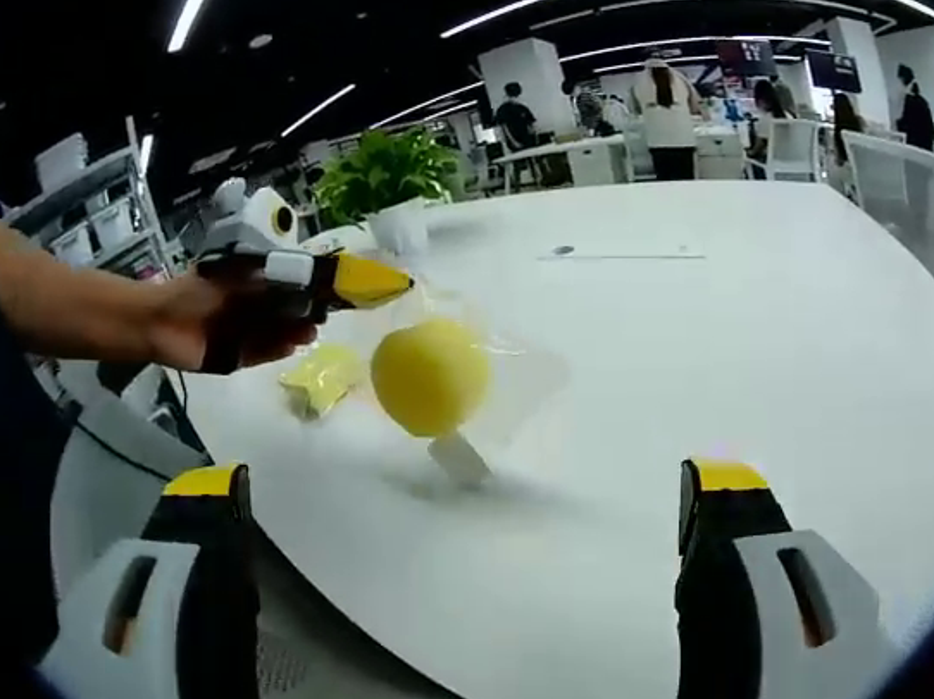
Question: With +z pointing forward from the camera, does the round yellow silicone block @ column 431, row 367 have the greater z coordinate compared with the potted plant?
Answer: No

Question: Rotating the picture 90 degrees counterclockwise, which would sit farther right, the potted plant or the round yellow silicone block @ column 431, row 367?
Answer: The round yellow silicone block

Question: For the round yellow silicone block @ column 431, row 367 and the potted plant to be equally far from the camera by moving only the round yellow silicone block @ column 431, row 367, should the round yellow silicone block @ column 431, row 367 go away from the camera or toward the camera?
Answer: Away from the camera

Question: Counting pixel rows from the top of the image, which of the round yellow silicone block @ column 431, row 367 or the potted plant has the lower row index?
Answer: The potted plant

